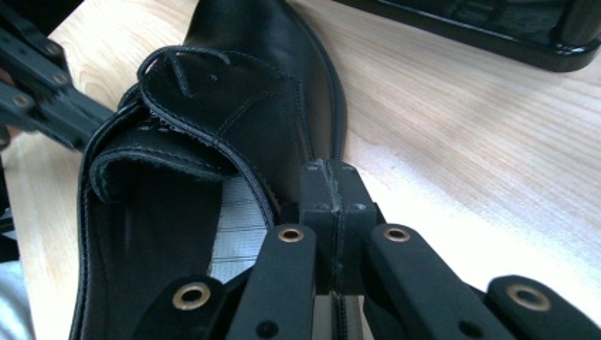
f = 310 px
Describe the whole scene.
A black, leather-like item that looks like a shoe lies open on a pale tabletop, showing a grey lining. Black gripper parts with brass-coloured rings at their joints reach in from the bottom and left. Part of a glossy black object is visible at the top right.

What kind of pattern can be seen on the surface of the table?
Light wood grain

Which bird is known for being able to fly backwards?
The hummingbird

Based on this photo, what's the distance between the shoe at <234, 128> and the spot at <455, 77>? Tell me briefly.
A string stretched from the shoe at <234, 128> to the spot at <455, 77> would measure 13.7 cm.

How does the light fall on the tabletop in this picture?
It is uneven, with a bright, washed-out glare on the right side of the tabletop.

